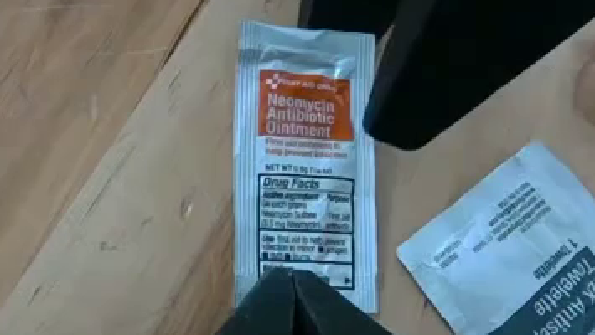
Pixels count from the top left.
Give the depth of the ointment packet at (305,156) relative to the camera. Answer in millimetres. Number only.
96
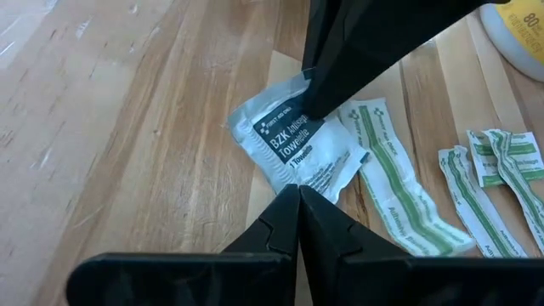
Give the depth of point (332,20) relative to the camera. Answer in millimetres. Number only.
103
